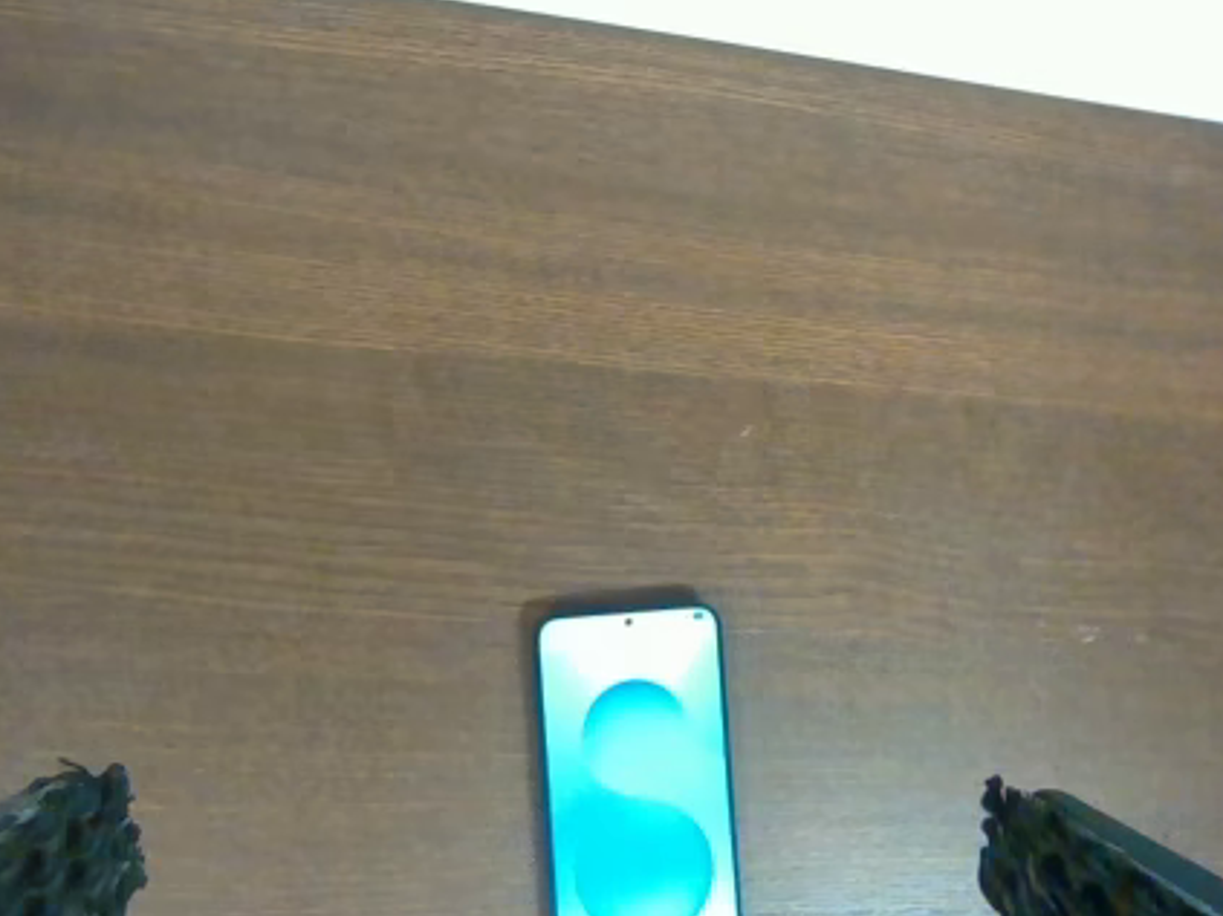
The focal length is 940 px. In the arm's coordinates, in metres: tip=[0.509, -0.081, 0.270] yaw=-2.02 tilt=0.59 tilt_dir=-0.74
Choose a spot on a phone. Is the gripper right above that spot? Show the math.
Phone: pixel (637, 813)
Spot straight below the gripper: (444, 660)
Offset right in the picture ≈ 0.076 m
Offset up in the picture ≈ -0.058 m
Picture right, in the arm's axes = (cos(yaw), sin(yaw)) = (cos(-2.02), sin(-2.02)) = (-0.434, -0.901)
Picture up, in the arm's axes = (-sin(yaw), cos(yaw)) = (0.901, -0.434)
Move = offset right · picture right + offset up · picture up = 0.076 · (-0.434, -0.901) + (-0.058) · (0.901, -0.434) = (-0.085, -0.043) m
Goal = tip + move = (0.509, -0.081) + (-0.085, -0.043) = (0.424, -0.124) m
Length of the move = √((-0.085)² + (-0.043)²) = 0.095 m
Lined up (within 0.02 m)? 0.095 ≥ 0.02, so no
